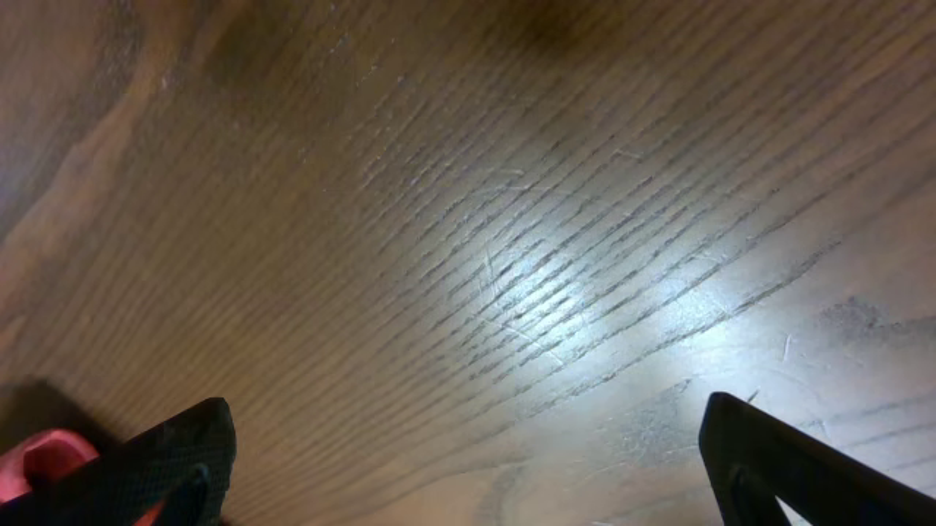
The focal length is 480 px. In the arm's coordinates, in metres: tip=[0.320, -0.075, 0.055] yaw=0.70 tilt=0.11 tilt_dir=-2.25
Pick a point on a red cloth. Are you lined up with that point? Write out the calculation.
Red cloth: at (53, 452)
Going straight down, the gripper lands at: (487, 279)
Offset right in the picture: about -0.199 m
Offset up in the picture: about -0.102 m
Picture right, in the arm's axes = (cos(yaw), sin(yaw)) = (cos(0.70), sin(0.70)) = (0.765, 0.644)
Picture up, in the arm's axes = (-sin(yaw), cos(yaw)) = (-0.644, 0.765)
Move = offset right * picture right + offset up * picture up = -0.199 * (0.765, 0.644) + (-0.102) * (-0.644, 0.765) = (-0.087, -0.206) m
Target = tip + move = (0.320, -0.075) + (-0.087, -0.206) = (0.233, -0.281) m
Distance to move = sqrt((-0.087)^2 + (-0.206)^2) = 0.224 m
Lined up (within 0.02 m)? 0.224 >= 0.02, so no
